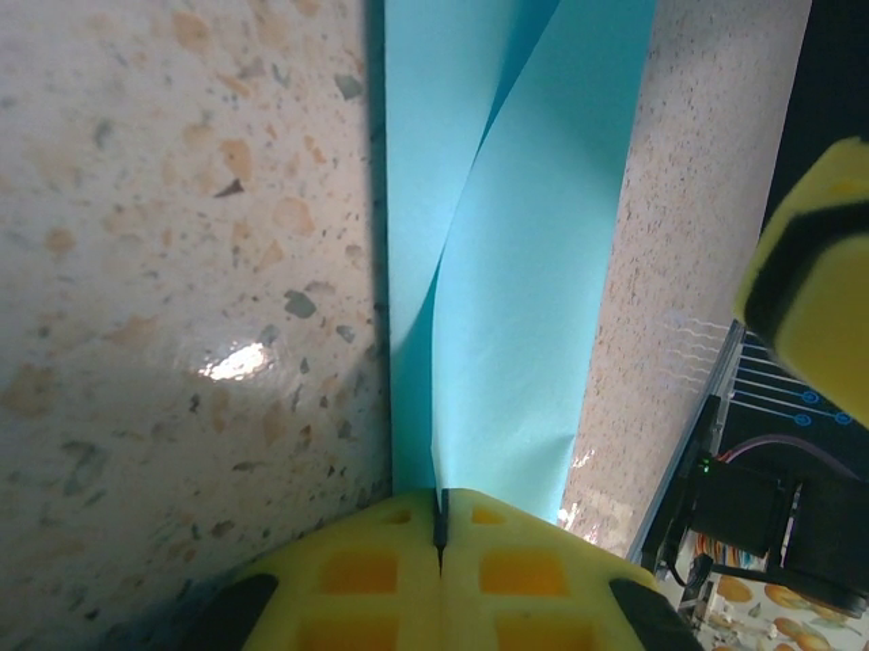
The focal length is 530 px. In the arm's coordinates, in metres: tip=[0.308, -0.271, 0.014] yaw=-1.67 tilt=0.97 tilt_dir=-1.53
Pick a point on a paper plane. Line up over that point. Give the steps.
Paper plane: pixel (523, 270)
Spot straight below the gripper: (420, 508)
Error right in the picture ≈ 0.031 m
Error up in the picture ≈ 0.038 m
Picture right, in the arm's axes = (cos(yaw), sin(yaw)) = (cos(-1.67), sin(-1.67)) = (-0.099, -0.995)
Picture up, in the arm's axes = (-sin(yaw), cos(yaw)) = (0.995, -0.099)
Move = error right × picture right + error up × picture up = 0.031 × (-0.099, -0.995) + 0.038 × (0.995, -0.099) = (0.035, -0.035) m
Goal = tip + move = (0.308, -0.271) + (0.035, -0.035) = (0.343, -0.306) m
Length of the move = √(0.035² + (-0.035)²) = 0.049 m
Lined up before the move (within 0.02 m)? 0.049 ≥ 0.02, so no
